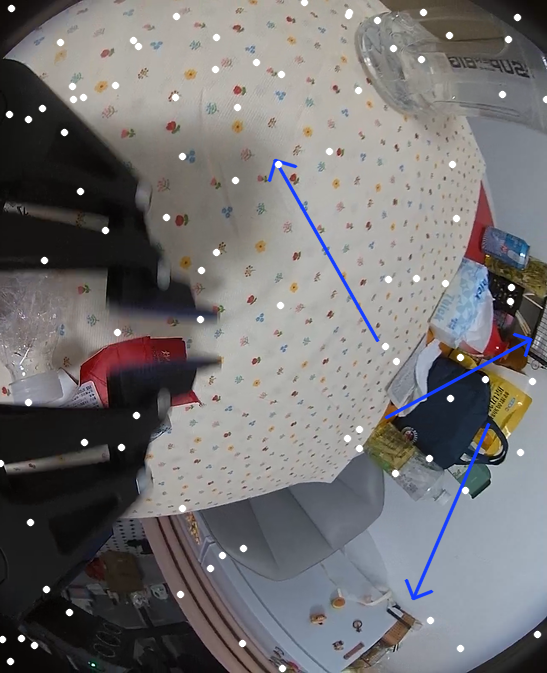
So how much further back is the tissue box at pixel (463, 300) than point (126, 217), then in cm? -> 26.0 cm.
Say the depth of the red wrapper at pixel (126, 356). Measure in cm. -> 13.3 cm.
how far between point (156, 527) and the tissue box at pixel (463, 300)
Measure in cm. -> 171.9 cm.
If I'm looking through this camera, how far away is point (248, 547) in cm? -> 46.4 cm.
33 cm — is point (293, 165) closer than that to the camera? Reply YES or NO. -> YES.
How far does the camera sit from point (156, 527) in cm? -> 108.3 cm.
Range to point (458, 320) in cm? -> 33.1 cm.
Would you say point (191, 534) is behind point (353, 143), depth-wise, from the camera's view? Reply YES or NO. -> YES.
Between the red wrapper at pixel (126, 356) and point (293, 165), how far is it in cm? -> 15.9 cm.
